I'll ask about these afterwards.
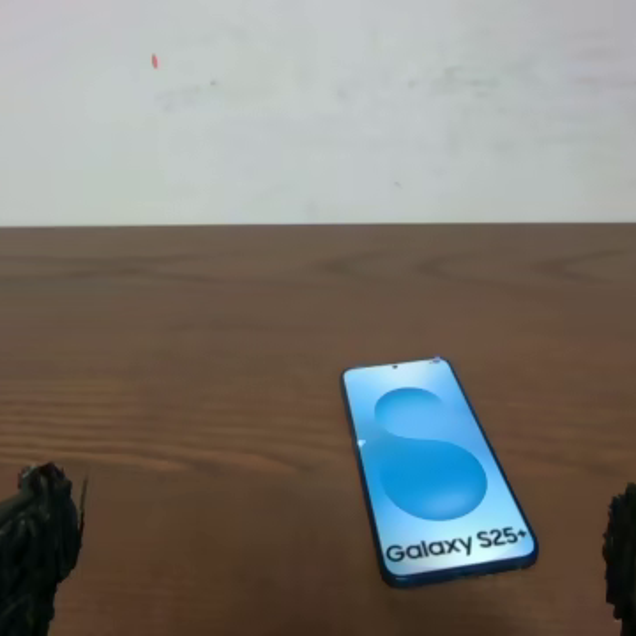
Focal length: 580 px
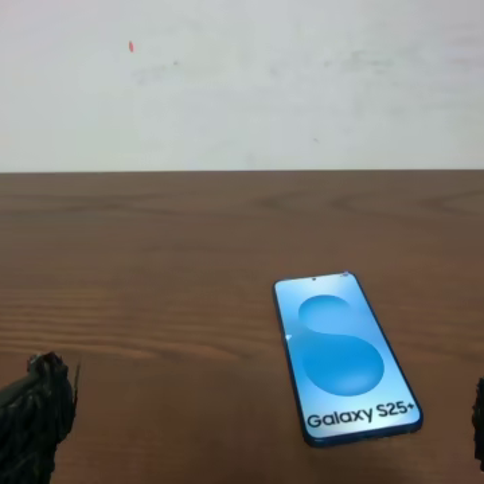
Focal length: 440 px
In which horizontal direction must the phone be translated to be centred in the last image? Left
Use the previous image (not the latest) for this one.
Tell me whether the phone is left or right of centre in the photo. Right
